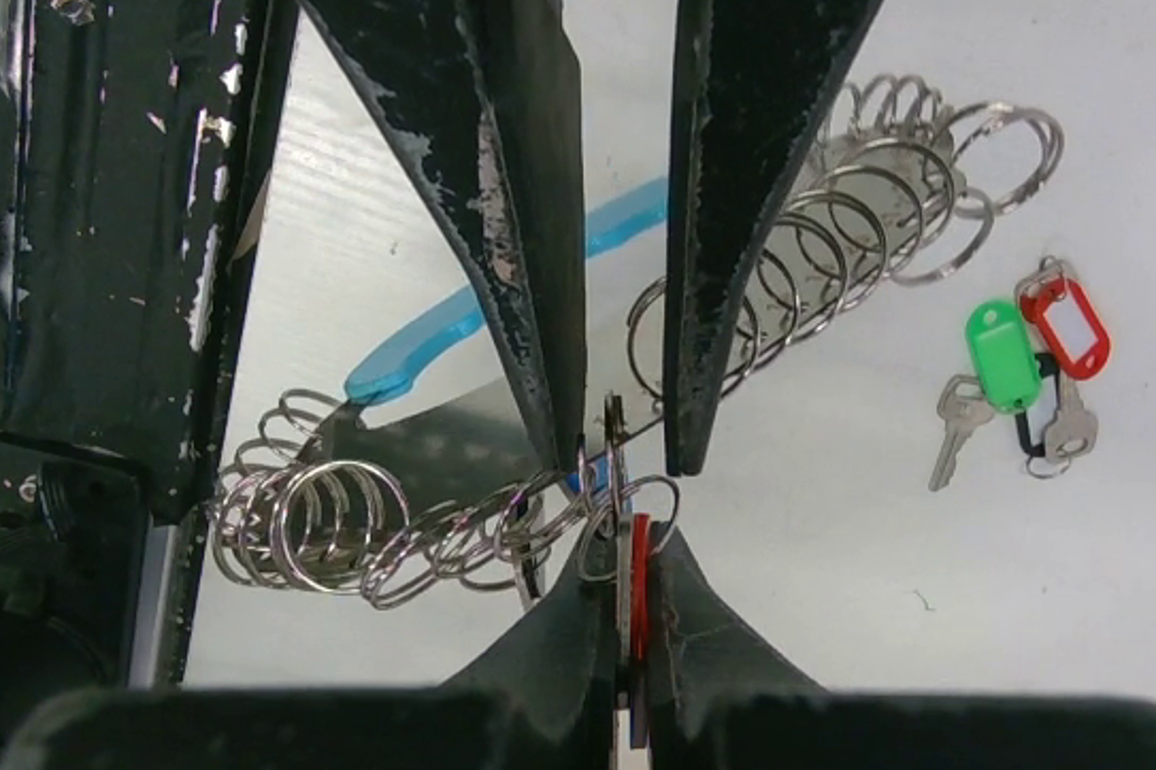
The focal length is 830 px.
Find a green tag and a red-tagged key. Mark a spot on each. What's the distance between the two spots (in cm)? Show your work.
Green tag: at (995, 332), depth ≈ 32.3 cm
Red-tagged key: at (1057, 307), depth ≈ 31.8 cm
Gap in the image plane ≈ 2.4 cm
Depth gap = 32.3 - 31.8 = 0.5 cm
Total distance = sqrt(gap in the image plane^2 + depth gap^2) = sqrt(2.4^2 + 0.5^2) = 2.5 cm
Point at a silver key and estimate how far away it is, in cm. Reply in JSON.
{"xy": [967, 409], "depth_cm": 33.9}
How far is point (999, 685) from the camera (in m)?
0.411
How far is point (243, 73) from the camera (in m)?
0.262
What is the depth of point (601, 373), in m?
0.318
